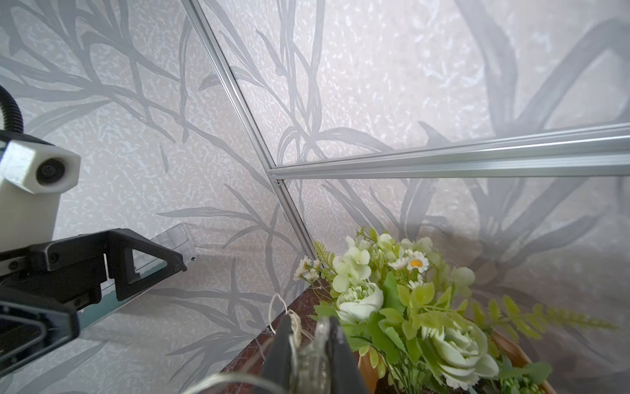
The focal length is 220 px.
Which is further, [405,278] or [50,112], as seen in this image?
[50,112]

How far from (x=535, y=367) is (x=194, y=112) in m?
0.78

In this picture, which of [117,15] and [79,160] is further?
[117,15]

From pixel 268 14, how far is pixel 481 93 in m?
0.38

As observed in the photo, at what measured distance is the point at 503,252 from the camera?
0.29 m

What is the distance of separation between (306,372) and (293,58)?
45.8 centimetres

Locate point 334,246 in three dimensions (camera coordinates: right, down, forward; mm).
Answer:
(83, 141, 693)

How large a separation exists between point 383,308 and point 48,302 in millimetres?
260

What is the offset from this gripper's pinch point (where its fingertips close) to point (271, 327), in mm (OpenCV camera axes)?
(-111, 314, 573)

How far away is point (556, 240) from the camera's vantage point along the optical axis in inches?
9.61

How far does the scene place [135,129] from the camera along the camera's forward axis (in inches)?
21.87

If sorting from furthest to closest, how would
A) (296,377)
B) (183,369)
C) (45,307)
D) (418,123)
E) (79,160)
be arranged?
(183,369), (418,123), (79,160), (45,307), (296,377)

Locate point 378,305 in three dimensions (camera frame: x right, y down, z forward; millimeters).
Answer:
(74, 105, 231)

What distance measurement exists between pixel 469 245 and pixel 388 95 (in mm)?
239

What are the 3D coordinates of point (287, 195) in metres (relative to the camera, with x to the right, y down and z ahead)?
(-0.068, -0.010, 0.752)

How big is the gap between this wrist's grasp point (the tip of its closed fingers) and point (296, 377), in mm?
21

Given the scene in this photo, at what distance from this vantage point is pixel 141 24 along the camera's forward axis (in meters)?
0.55

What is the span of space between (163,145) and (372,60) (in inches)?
21.82

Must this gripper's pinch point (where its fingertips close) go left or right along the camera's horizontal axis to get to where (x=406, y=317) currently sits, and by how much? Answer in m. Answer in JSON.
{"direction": "right", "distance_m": 0.096}

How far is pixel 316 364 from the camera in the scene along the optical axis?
8.0 cm

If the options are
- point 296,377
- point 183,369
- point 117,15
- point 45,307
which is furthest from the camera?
point 183,369

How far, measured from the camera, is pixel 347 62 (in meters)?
0.34

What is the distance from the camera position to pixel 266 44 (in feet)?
1.50

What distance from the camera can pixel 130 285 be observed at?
21.8cm

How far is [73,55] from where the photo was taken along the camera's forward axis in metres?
0.49

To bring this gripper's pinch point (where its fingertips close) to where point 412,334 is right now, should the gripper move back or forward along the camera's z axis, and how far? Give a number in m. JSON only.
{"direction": "forward", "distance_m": 0.101}
